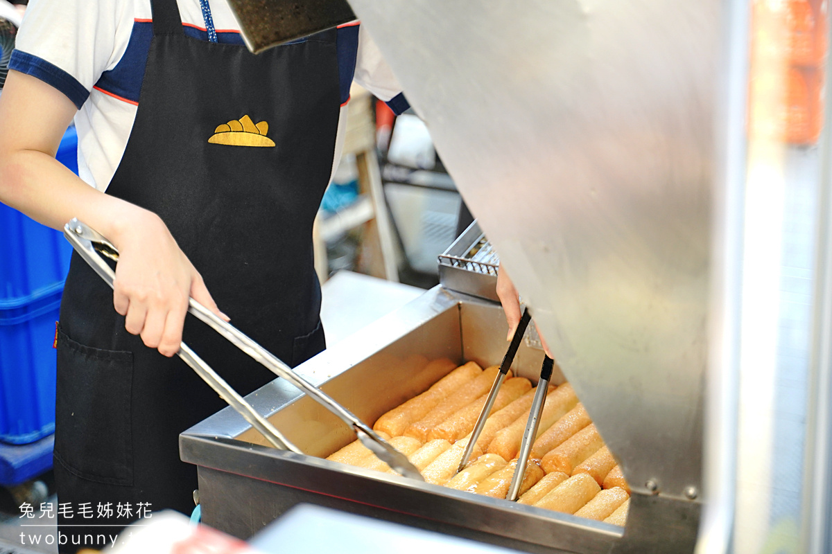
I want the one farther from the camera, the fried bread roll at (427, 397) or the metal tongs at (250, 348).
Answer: fried bread roll
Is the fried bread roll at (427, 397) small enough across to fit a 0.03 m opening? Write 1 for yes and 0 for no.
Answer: 0
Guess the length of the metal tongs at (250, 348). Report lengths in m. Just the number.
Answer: 0.36
